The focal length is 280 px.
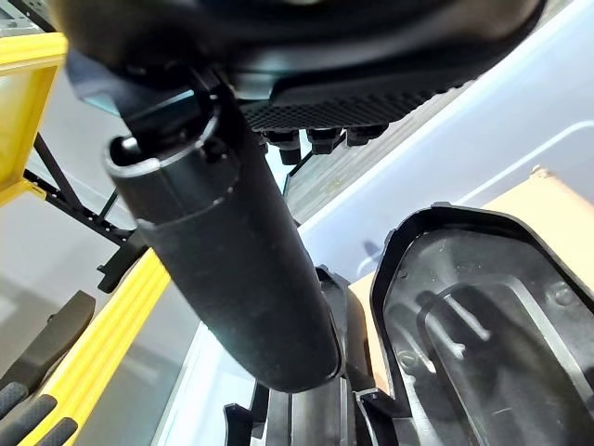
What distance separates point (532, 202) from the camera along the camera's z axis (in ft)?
0.680

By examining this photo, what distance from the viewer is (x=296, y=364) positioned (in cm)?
8.8

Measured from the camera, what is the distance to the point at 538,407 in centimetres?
12.9

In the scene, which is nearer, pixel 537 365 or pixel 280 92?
pixel 280 92

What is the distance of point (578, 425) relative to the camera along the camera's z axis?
11.6 centimetres

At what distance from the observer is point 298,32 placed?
5.0 cm

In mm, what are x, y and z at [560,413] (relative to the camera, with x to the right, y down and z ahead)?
(119, 82, 122)

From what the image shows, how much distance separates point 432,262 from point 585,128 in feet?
0.583

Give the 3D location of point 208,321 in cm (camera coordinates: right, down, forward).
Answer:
(-2.4, 2.5, 7.7)

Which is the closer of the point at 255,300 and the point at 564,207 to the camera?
the point at 255,300

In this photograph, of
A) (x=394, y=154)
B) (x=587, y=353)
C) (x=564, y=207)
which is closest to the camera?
(x=587, y=353)

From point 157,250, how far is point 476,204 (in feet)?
1.000

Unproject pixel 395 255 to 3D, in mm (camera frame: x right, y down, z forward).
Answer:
(91, 21, 254)

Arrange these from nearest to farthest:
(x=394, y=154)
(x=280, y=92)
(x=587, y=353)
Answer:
(x=280, y=92)
(x=587, y=353)
(x=394, y=154)

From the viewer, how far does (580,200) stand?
18.4cm

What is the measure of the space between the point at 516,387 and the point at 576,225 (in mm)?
110

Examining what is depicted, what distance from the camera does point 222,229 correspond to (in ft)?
0.207

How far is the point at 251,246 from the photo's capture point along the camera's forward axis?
0.068 m

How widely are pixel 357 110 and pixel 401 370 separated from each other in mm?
188

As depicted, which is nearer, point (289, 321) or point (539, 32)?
point (289, 321)

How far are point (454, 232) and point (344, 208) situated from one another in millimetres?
132

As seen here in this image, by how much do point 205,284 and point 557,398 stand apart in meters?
0.166

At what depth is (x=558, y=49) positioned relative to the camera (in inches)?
8.93
